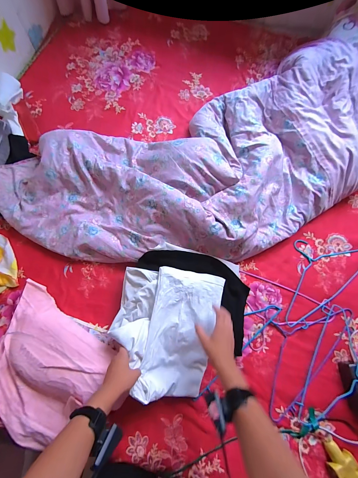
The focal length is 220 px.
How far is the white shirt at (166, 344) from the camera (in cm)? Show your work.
Edge pixels: (161, 266), (160, 398)
True size: about 38.6 cm
Size in the image = sqrt((161 - 160)^2 + (398 - 266)^2) = 132 px
Distance from the camera = focal length * true size / size in the image = 220 * 38.6 / 132 = 64.3 cm
